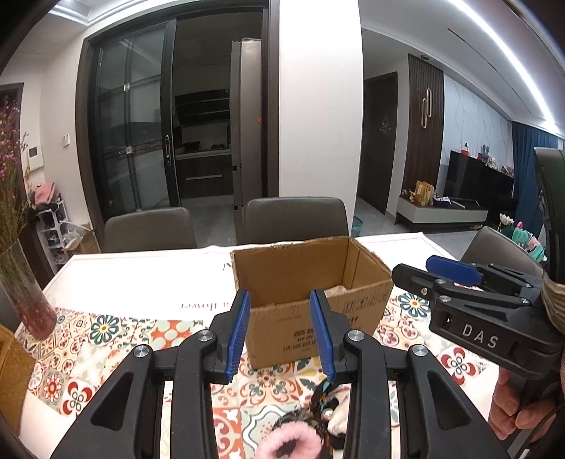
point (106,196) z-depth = 1.36 m
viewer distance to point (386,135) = 2.59 m
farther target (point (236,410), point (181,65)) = Point (181,65)
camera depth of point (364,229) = 2.47 m
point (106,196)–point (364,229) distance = 2.72 m
